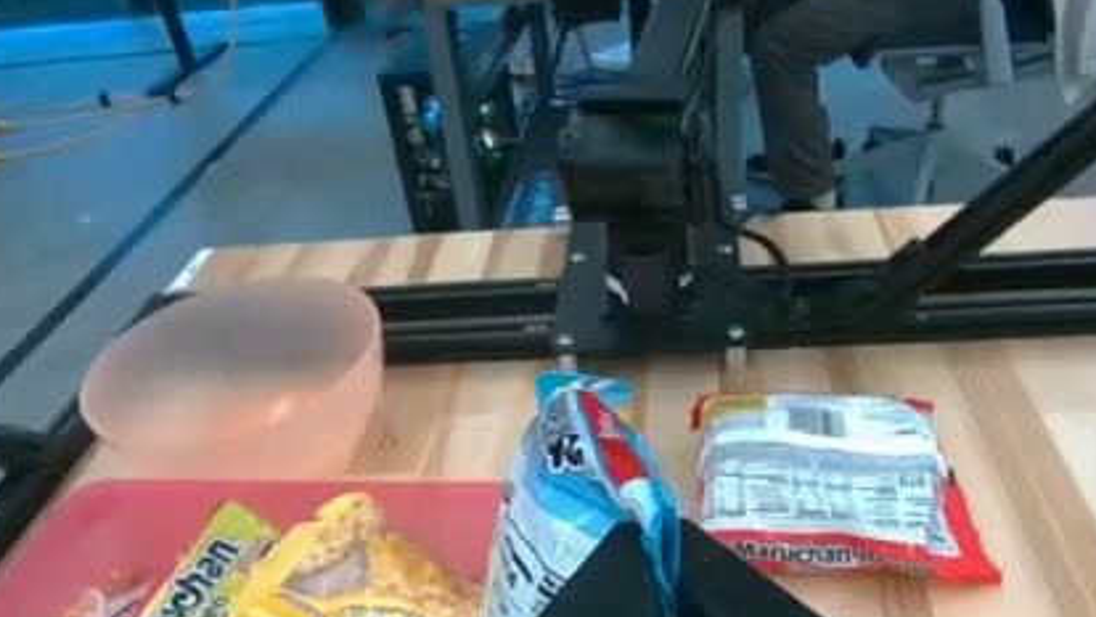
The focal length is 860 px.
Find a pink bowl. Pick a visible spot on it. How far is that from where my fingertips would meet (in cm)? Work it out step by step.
Where the fingertips would meet: pixel (661, 561), depth ≈ 11.0 cm
Pink bowl: pixel (236, 374), depth ≈ 53.7 cm
Ahead = object depth − fingertip depth = 53.7 − 11.0 = 42.7 cm
Right of the fingertips ≈ -22.7 cm
Down from the fingertips ≈ -4.2 cm
Distance = √(ahead² + right² + down²) = √(42.7² + (-22.7)² + (-4.2)²) = 48.5 cm
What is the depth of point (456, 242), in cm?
71.2
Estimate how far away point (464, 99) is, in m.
1.87
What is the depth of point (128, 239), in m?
2.83
